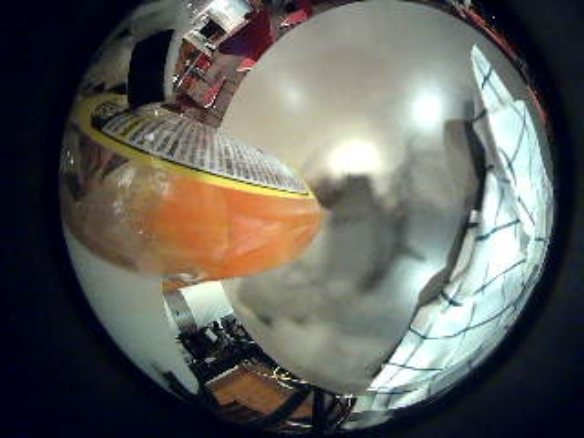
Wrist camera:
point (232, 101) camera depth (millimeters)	244
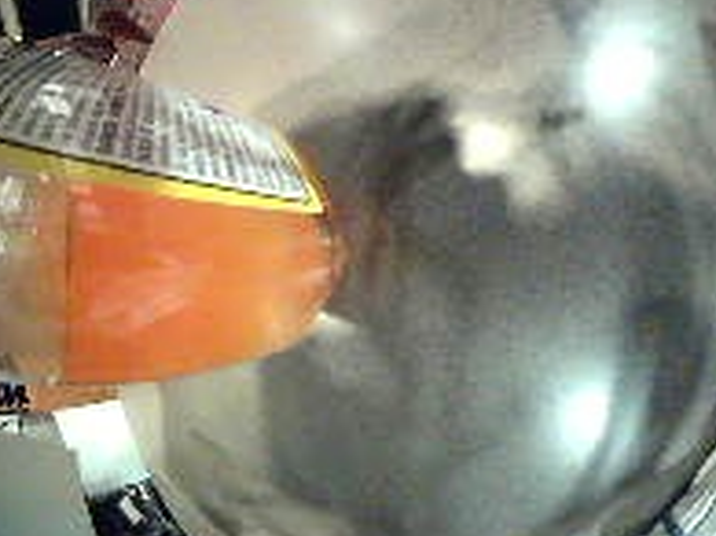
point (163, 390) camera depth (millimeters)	124
